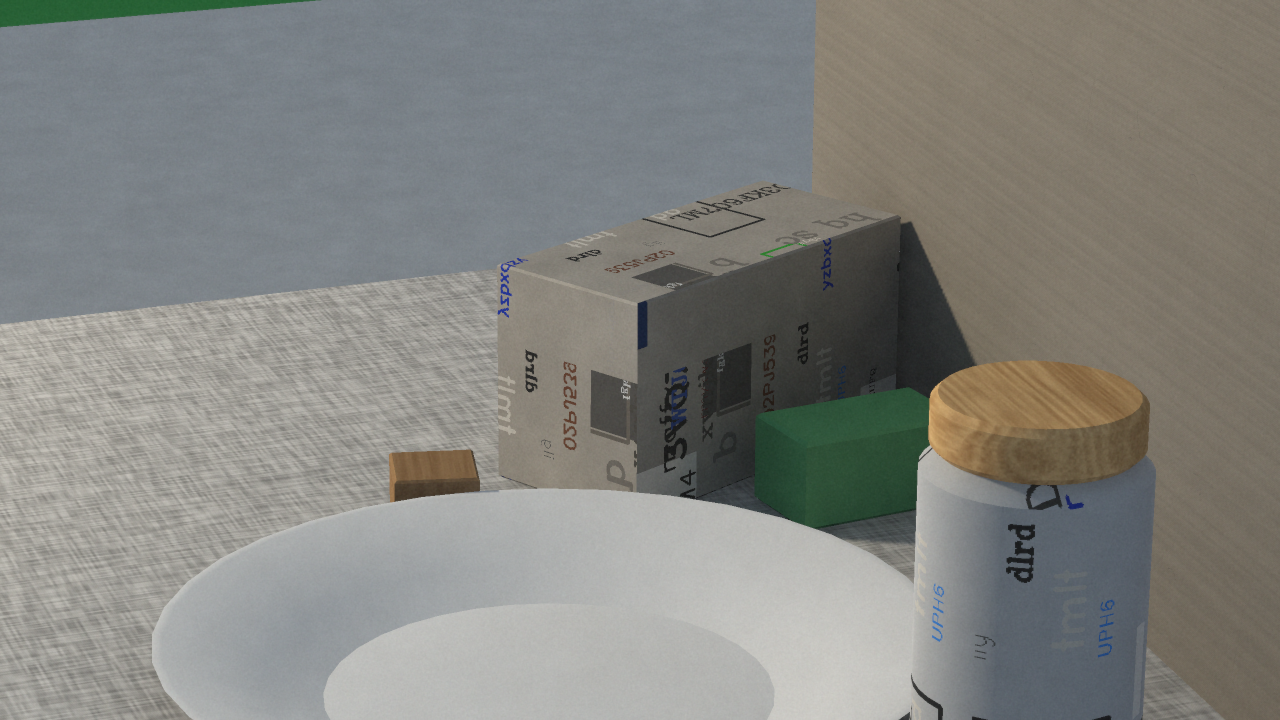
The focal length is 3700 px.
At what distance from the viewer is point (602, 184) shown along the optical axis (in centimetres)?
478.9

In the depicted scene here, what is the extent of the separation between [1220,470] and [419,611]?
9.63 inches

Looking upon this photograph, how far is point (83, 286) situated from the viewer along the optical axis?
14.350ft

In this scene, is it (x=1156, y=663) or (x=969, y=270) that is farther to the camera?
(x=969, y=270)

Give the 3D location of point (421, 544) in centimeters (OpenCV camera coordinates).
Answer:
(-6.7, 5.7, 113.8)

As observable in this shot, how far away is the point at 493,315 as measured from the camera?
4.583 ft

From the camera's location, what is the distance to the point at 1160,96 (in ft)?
3.480

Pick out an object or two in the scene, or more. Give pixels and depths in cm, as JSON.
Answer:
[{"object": "box", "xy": [690, 338], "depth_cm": 119.6}, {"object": "block", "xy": [842, 457], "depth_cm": 118.8}]

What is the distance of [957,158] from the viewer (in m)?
1.219

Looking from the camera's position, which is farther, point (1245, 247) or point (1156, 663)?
point (1156, 663)

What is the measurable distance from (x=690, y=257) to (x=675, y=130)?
3.828 metres

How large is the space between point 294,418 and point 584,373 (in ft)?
0.456

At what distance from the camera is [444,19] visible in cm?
562.0

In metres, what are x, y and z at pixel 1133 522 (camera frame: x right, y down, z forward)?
(0.126, 0.041, 0.942)

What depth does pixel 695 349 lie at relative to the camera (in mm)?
1199

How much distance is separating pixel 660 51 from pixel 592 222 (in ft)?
2.840

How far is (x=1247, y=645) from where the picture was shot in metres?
1.038

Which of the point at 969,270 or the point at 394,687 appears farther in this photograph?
the point at 969,270
